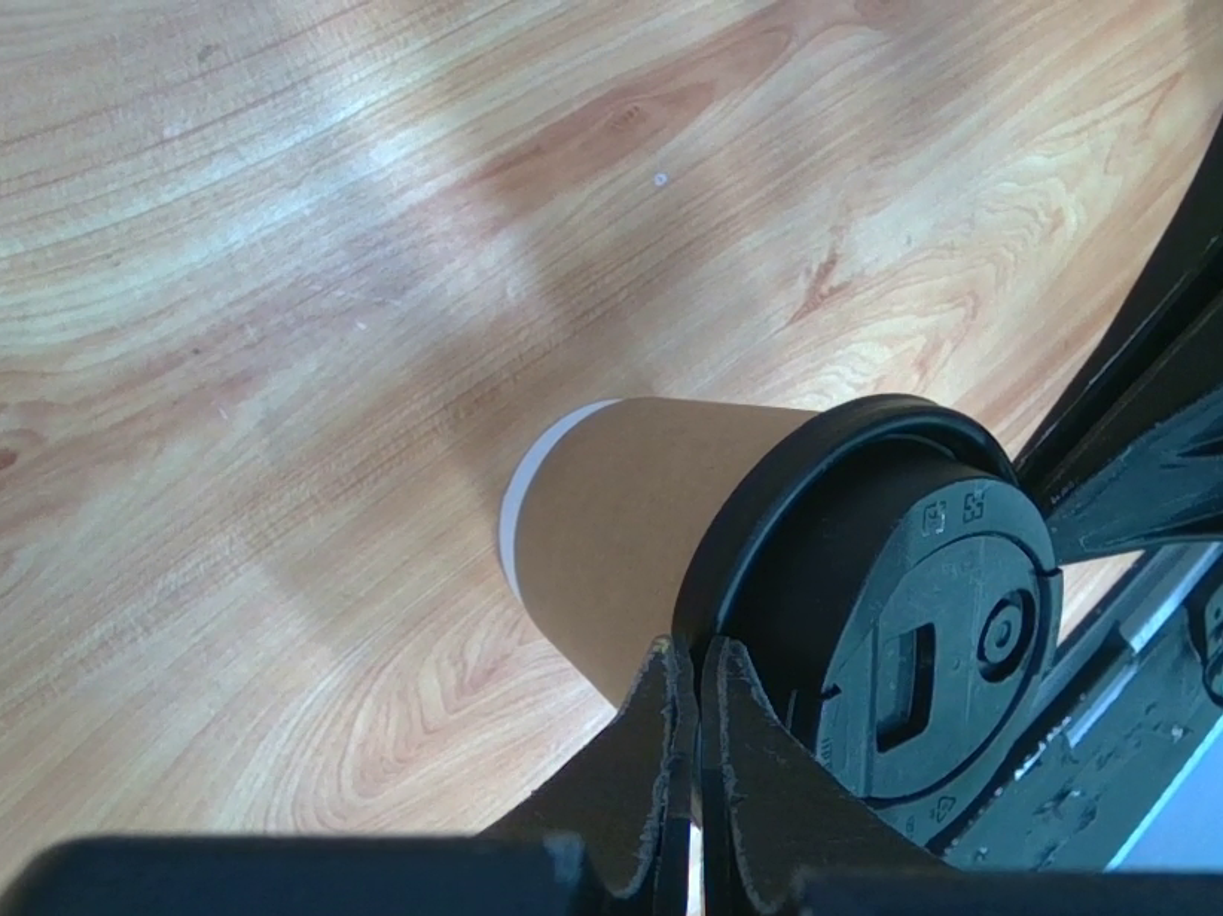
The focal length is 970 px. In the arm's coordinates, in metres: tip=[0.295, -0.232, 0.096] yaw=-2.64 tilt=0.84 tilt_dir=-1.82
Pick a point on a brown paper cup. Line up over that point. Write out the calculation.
Brown paper cup: pixel (627, 478)
Spot straight below the gripper: (589, 606)
Error right in the image ≈ 0.015 m
Error up in the image ≈ 0.019 m
Image right, in the arm's axes = (cos(yaw), sin(yaw)) = (cos(-2.64), sin(-2.64)) = (-0.877, -0.481)
Image up, in the arm's axes = (-sin(yaw), cos(yaw)) = (0.481, -0.877)
Move = error right × image right + error up × image up = 0.015 × (-0.877, -0.481) + 0.019 × (0.481, -0.877) = (-0.004, -0.024) m
New position = tip + move = (0.295, -0.232) + (-0.004, -0.024) = (0.291, -0.256) m
Distance to move = √((-0.004)² + (-0.024)²) = 0.024 m
Lined up before the move (within 0.02 m)? 0.024 ≥ 0.02, so no
